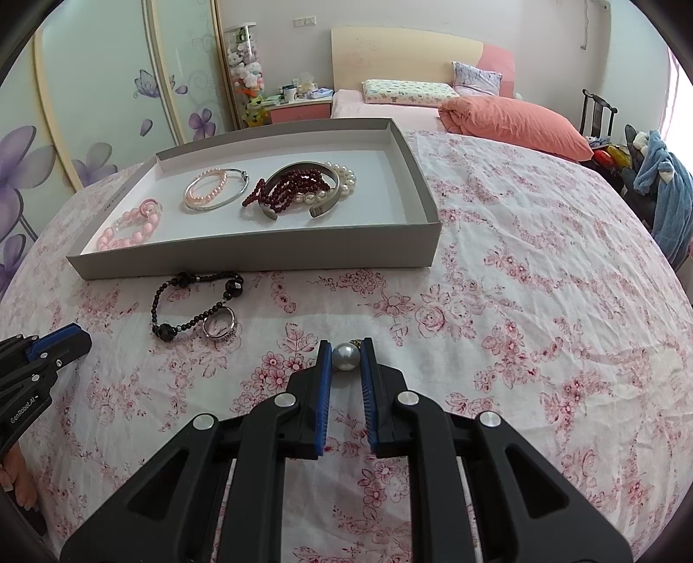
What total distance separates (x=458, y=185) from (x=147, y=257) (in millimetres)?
268

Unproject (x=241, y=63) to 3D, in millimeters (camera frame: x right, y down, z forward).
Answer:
(-769, -1600, 1355)

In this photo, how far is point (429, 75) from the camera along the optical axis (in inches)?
60.02

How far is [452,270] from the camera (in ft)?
0.525

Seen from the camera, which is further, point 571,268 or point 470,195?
point 470,195

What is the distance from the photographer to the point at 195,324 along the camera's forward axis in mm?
142

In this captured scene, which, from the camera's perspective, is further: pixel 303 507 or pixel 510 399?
pixel 510 399

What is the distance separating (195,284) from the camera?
0.162m

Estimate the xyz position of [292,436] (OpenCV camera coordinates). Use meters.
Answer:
(-0.014, 0.041, 0.061)

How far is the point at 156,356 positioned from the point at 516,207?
1.004 feet

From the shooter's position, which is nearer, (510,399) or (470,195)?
(510,399)

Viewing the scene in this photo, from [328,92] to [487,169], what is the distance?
187.0 centimetres

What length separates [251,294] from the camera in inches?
6.09

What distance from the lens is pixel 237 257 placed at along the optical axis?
15.2 centimetres

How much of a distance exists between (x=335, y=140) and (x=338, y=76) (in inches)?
75.05

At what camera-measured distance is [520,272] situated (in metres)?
0.156

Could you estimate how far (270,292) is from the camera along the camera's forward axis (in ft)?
0.509

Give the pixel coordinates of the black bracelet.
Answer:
(165, 331)

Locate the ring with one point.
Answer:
[219, 336]
